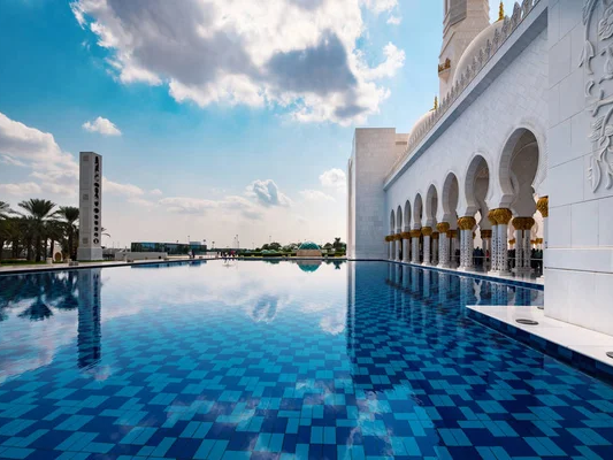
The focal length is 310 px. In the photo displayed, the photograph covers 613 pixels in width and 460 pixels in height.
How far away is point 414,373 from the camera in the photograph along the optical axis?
3072mm

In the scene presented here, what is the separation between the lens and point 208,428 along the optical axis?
2.16 meters

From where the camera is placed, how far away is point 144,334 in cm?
458

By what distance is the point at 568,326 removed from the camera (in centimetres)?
421

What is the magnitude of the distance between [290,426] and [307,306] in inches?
173

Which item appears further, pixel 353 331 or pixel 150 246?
pixel 150 246

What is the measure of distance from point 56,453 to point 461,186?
14.0 meters

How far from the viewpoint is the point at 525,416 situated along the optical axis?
2.24 m

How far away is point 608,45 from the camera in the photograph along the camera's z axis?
3785 mm

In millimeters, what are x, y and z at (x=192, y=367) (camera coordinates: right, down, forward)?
(-1199, 1463, 3300)

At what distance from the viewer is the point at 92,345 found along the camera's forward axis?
4049 millimetres

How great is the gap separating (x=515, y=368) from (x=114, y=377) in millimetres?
4080

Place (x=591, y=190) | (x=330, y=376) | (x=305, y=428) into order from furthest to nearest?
(x=591, y=190) > (x=330, y=376) > (x=305, y=428)

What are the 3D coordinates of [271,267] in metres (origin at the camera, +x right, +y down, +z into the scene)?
(-2.16, 2.42, 19.85)

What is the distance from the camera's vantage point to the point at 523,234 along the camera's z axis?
476 inches

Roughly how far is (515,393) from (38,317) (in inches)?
287

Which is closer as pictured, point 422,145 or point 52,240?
point 422,145

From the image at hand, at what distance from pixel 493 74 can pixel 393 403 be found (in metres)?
11.5

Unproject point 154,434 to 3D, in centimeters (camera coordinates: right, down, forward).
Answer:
(-101, 137, 210)

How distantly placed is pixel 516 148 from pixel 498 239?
448 cm

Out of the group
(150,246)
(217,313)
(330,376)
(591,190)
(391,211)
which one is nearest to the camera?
(330,376)

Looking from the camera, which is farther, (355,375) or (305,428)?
(355,375)

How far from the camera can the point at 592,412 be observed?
2294 mm
